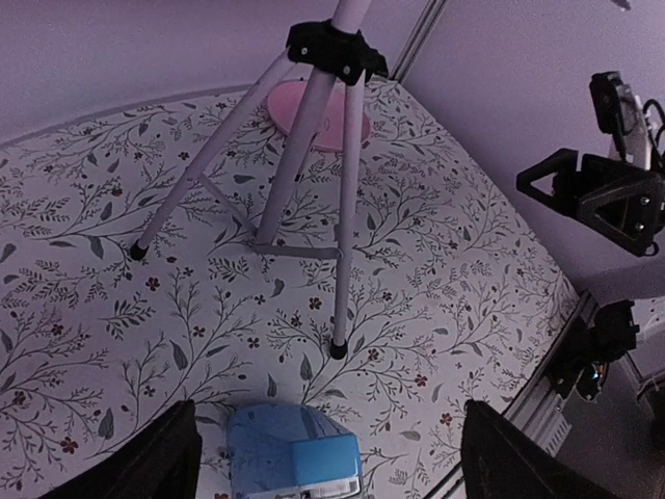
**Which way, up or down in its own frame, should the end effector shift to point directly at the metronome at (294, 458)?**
down

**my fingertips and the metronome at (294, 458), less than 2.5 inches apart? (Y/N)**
N

